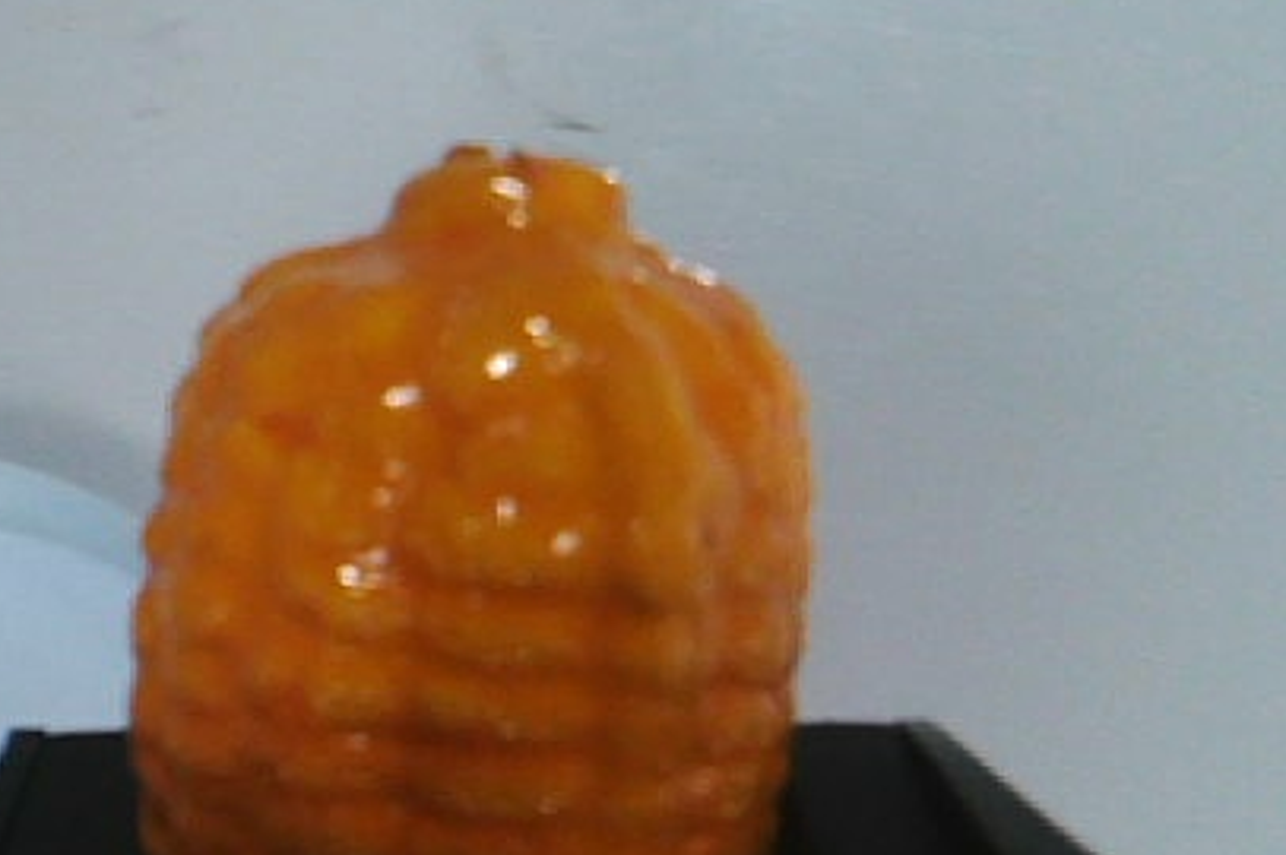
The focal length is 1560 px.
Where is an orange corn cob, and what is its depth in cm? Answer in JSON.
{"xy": [479, 524], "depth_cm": 8.7}
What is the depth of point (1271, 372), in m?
0.283
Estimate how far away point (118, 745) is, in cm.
10.6
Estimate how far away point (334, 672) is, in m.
0.088
